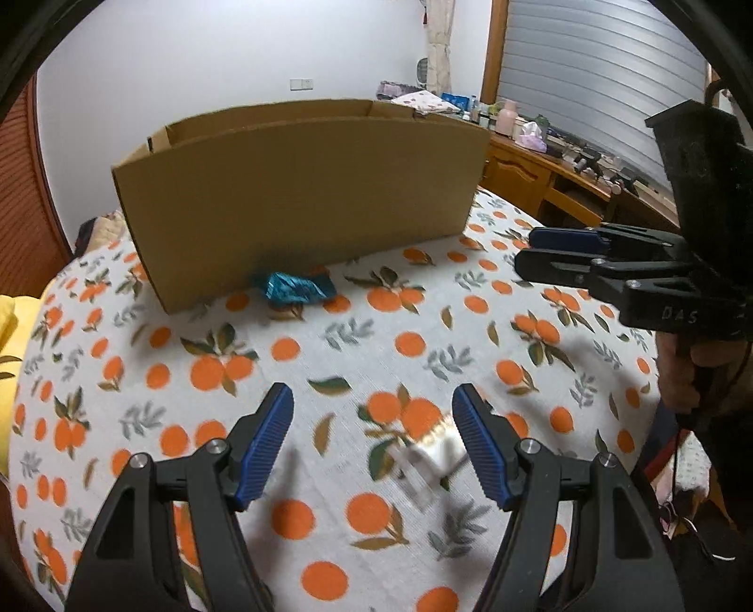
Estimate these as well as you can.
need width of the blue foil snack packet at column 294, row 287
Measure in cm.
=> Roughly 2 centimetres.
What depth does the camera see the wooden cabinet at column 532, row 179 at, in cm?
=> Roughly 112 centimetres.
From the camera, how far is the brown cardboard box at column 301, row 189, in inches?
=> Roughly 7 inches.
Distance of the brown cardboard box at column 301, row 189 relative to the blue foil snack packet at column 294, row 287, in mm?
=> Roughly 68 millimetres.
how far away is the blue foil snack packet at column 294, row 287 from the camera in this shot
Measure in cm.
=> Roughly 20 centimetres.
